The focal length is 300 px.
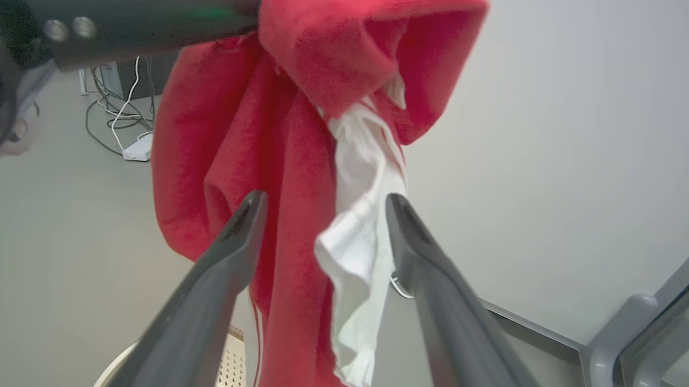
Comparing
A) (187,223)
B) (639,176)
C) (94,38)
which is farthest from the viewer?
(639,176)

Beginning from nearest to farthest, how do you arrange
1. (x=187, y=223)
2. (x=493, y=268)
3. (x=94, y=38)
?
(x=94, y=38), (x=187, y=223), (x=493, y=268)

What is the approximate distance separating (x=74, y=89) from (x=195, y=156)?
2199 millimetres

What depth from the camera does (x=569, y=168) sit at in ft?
1.624

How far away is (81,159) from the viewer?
103.1cm

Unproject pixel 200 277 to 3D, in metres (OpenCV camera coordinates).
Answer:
(-0.034, 0.020, 0.069)

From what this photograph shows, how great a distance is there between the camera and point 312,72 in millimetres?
79

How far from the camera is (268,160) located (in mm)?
118

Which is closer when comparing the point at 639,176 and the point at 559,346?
the point at 639,176

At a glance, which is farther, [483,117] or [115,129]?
[115,129]

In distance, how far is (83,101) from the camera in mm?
1480

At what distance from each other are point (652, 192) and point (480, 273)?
314 mm

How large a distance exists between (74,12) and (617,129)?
0.605m

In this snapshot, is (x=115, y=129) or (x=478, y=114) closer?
(x=478, y=114)

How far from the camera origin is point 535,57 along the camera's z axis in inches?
17.90

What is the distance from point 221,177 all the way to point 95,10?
6.4 cm

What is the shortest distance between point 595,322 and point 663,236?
20.8 centimetres

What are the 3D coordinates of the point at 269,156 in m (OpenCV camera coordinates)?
(-0.030, -0.015, 0.118)

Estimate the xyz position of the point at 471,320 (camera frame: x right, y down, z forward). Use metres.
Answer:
(0.026, 0.027, 0.064)

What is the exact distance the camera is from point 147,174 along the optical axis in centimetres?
100.6

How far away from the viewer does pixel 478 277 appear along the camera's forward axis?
65.5 cm

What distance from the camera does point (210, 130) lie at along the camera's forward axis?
0.116 metres

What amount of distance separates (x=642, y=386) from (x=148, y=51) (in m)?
0.856
